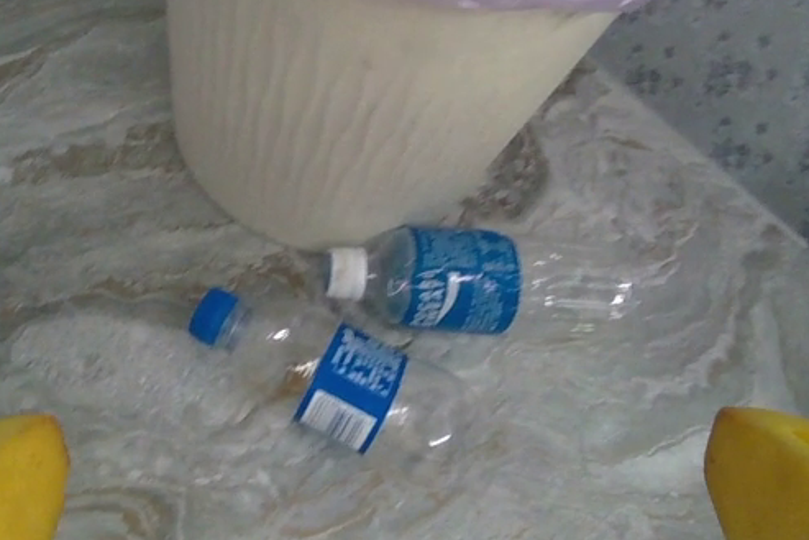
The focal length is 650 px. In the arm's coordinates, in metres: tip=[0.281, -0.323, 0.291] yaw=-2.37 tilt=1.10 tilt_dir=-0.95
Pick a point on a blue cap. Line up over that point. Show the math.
Blue cap: at (214, 317)
Spot straight below the gripper: below the image
Error right in the image ≈ -0.025 m
Error up in the image ≈ 0.126 m
Image right, in the arm's axes = (cos(yaw), sin(yaw)) = (cos(-2.37), sin(-2.37)) = (-0.717, -0.697)
Image up, in the arm's axes = (-sin(yaw), cos(yaw)) = (0.697, -0.717)
Move = error right × image right + error up × image up = -0.025 × (-0.717, -0.697) + 0.126 × (0.697, -0.717) = (0.106, -0.073) m
Target = tip + move = (0.281, -0.323) + (0.106, -0.073) = (0.387, -0.396) m
Length of the move = √(0.106² + (-0.073)²) = 0.129 m
Already lined up (within 0.02 m)? 0.129 ≥ 0.02, so no
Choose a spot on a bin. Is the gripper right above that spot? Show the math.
Bin: at (351, 91)
Spot straight below the gripper: below the image
Error right in the image ≈ 0.015 m
Error up in the image ≈ 0.173 m
Image right, in the arm's axes = (cos(yaw), sin(yaw)) = (cos(-2.37), sin(-2.37)) = (-0.717, -0.697)
Image up, in the arm's axes = (-sin(yaw), cos(yaw)) = (0.697, -0.717)
Move = error right × image right + error up × image up = 0.015 × (-0.717, -0.697) + 0.173 × (0.697, -0.717) = (0.110, -0.134) m
Target = tip + move = (0.281, -0.323) + (0.110, -0.134) = (0.391, -0.457) m
Length of the move = √(0.110² + (-0.134)²) = 0.173 m
Lined up (within 0.02 m)? 0.173 ≥ 0.02, so no
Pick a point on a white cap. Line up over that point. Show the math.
White cap: at (347, 274)
Spot straight below the gripper: below the image
Error right in the image ≈ 0.045 m
Error up in the image ≈ 0.161 m
Image right, in the arm's axes = (cos(yaw), sin(yaw)) = (cos(-2.37), sin(-2.37)) = (-0.717, -0.697)
Image up, in the arm's axes = (-sin(yaw), cos(yaw)) = (0.697, -0.717)
Move = error right × image right + error up × image up = 0.045 × (-0.717, -0.697) + 0.161 × (0.697, -0.717) = (0.080, -0.147) m
Target = tip + move = (0.281, -0.323) + (0.080, -0.147) = (0.361, -0.470) m
Length of the move = √(0.080² + (-0.147)²) = 0.167 m
Already lined up (within 0.02 m)? 0.167 ≥ 0.02, so no
